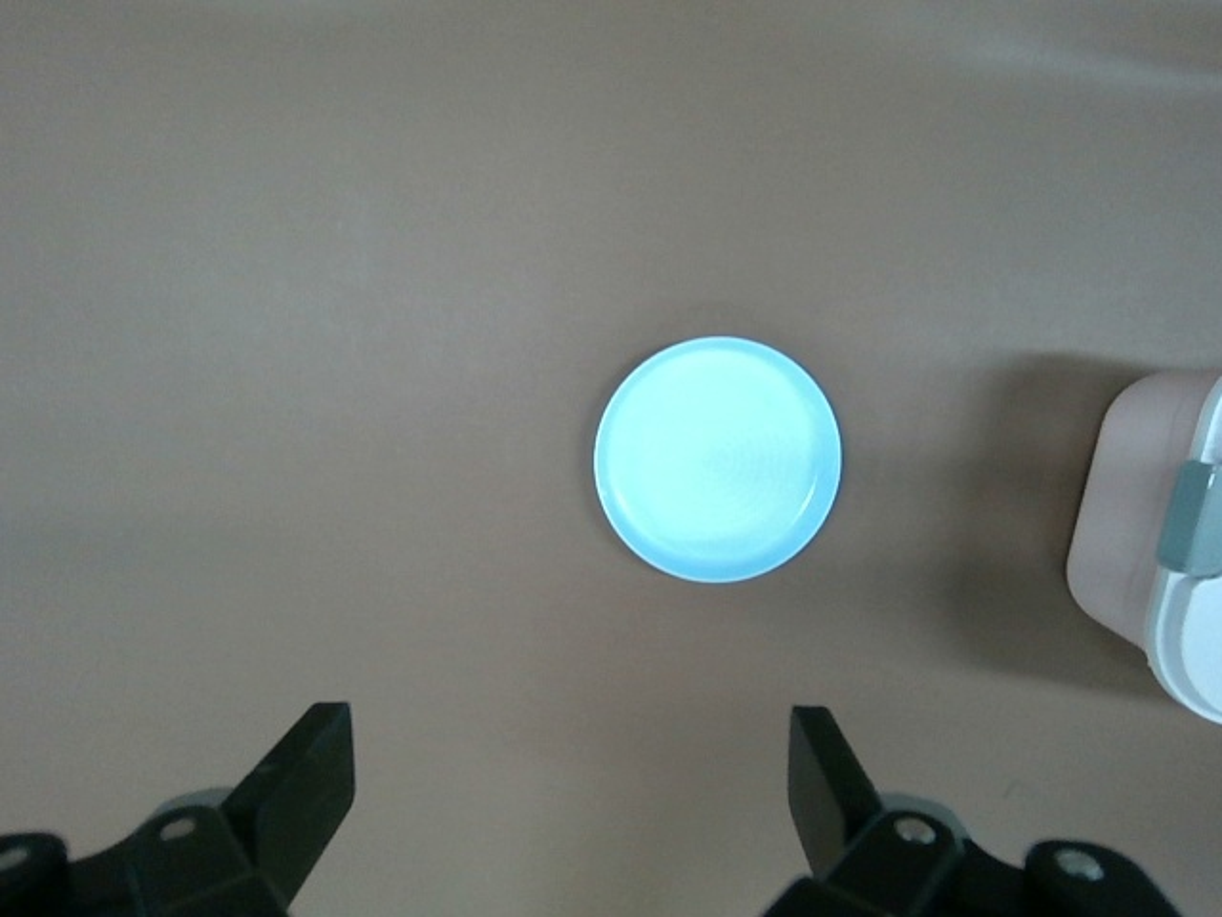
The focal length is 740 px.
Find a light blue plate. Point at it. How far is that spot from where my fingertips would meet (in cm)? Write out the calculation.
Where the fingertips would meet: at (570, 746), depth ≈ 16.4 cm
Light blue plate: at (718, 434), depth ≈ 56.8 cm
Ahead = object depth - fingertip depth = 56.8 - 16.4 = 40.4 cm
Right of the fingertips ≈ 8.8 cm
Down from the fingertips ≈ -8.7 cm
Total distance = √(ahead² + right² + down²) = √(40.4² + 8.8² + (-8.7)²) = 42.3 cm
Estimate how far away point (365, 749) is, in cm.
61.2
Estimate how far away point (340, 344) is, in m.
0.573
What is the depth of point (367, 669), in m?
0.603
